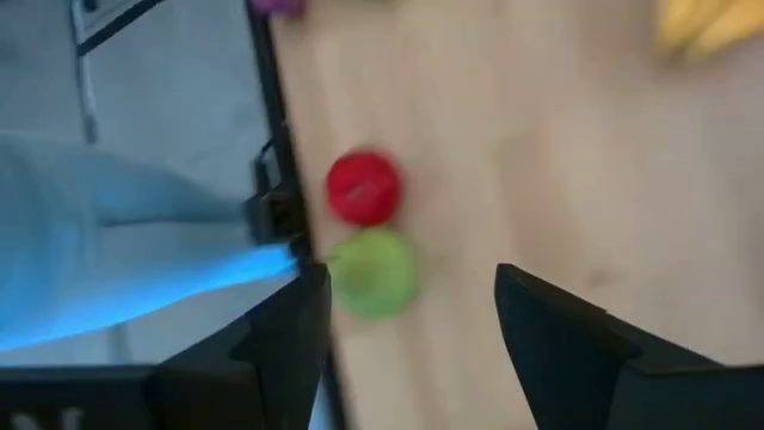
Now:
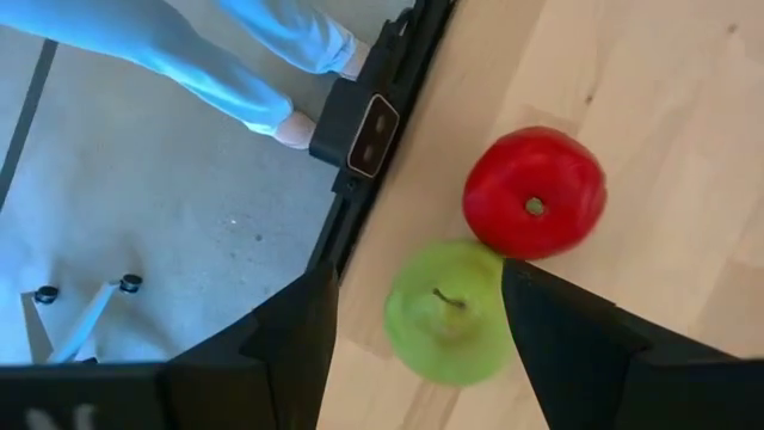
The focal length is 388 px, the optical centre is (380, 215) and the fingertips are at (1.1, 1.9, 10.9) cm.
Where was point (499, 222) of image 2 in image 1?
[363, 213]
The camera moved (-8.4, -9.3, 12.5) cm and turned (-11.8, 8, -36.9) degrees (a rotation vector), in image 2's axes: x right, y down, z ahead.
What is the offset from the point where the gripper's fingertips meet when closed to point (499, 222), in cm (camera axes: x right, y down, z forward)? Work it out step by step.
Match in image 1: (363, 213)
Lens distortion: small
Corrected for the turn = (363, 213) rotated by (11.8, -8, 36.9) degrees = (341, 109)
Shift in x = 341 - 499 = -158 px
Pixels from centre = 341 - 380 = -39 px
Depth = (focal length * move right - pixels from centre * move ahead) / shift = (388 * (-8.4) - (-39) * 12.5) / (-158) = (-3259.2 - (-487.5)) / (-158) = -2771.7 / (-158) = 17.5 cm
Right of the camera = (x - centre x) * depth / focal length = (499 - 380) * 17.5 / 388 = 5.4 cm
Down from the camera = (y - centre y) * depth / focal length = (222 - 215) * 17.5 / 388 = 0.3 cm
Offset = (right, down, depth) - fingertips = (5.4, 0.3, 17.5) - (1.1, 1.9, 10.9) = (4.3, -1.6, 6.6) cm
Between the fingers? no
